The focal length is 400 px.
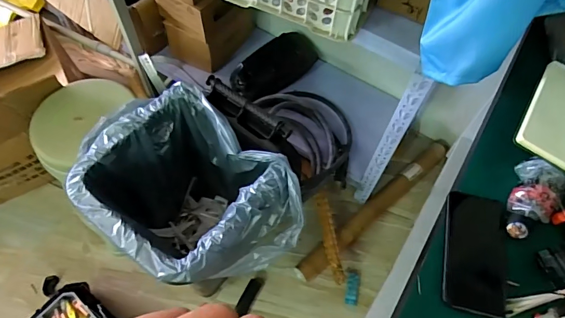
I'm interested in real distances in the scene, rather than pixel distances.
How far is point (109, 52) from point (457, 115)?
130.6cm

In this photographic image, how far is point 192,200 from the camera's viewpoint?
1.337 meters

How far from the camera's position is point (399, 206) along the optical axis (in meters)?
1.433

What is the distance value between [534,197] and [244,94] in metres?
1.065

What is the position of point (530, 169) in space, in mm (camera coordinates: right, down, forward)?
(356, 15, 571)

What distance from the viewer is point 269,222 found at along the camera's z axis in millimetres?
934

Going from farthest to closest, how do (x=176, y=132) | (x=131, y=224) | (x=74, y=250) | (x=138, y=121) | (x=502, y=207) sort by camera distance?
1. (x=74, y=250)
2. (x=176, y=132)
3. (x=138, y=121)
4. (x=131, y=224)
5. (x=502, y=207)

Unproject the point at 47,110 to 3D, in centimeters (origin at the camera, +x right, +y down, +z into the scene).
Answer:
(-61.8, -12.6, 104.7)

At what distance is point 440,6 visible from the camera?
2.215ft

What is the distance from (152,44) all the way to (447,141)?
47.78 inches

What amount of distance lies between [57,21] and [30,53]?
0.644m

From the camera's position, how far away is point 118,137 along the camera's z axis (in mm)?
949

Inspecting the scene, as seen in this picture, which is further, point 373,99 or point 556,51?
point 373,99

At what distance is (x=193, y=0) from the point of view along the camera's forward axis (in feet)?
4.151

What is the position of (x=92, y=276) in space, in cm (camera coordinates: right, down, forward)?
(-62.9, 38.8, 131.5)

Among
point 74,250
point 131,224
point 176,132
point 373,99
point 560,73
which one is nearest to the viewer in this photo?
point 560,73

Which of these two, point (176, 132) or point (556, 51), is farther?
point (176, 132)

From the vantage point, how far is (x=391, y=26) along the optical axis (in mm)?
906

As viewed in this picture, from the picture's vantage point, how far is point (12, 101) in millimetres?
1025

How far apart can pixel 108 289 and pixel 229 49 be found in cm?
99.9

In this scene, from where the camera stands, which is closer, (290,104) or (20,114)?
(20,114)

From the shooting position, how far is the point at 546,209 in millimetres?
531

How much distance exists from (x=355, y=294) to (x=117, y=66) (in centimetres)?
128.1
